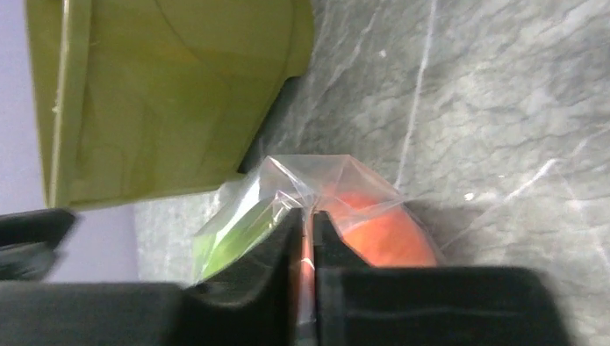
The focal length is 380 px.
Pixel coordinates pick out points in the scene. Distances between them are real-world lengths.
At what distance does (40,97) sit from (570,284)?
0.504 meters

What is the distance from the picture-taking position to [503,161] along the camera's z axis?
0.616 ft

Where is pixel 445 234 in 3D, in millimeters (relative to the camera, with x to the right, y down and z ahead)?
(81, 36, 216)

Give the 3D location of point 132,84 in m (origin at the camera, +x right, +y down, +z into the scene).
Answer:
(-0.106, -0.054, 0.237)

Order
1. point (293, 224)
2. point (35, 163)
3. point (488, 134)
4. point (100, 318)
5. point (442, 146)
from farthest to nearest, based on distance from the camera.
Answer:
point (35, 163)
point (442, 146)
point (488, 134)
point (293, 224)
point (100, 318)

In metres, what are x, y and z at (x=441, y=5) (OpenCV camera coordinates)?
(0.078, -0.095, 0.213)

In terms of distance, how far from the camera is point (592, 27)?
0.156 metres

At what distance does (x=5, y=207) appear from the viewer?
674 mm

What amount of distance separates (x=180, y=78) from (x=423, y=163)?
165 mm

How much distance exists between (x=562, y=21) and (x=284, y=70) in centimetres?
19.0

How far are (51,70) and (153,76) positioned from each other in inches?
11.85

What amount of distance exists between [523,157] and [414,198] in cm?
6.9

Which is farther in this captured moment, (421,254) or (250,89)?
(250,89)

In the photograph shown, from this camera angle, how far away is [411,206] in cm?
23.4

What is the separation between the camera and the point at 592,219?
0.158 metres

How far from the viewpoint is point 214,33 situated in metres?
0.246

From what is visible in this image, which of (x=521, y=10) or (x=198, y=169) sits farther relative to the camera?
(x=198, y=169)

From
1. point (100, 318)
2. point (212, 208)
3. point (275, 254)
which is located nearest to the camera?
point (100, 318)

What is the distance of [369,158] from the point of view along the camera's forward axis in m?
0.260

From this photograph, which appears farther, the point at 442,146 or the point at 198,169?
the point at 198,169

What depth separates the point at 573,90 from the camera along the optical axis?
162 mm

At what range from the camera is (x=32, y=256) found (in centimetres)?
19.1

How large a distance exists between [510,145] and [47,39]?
1.755 ft
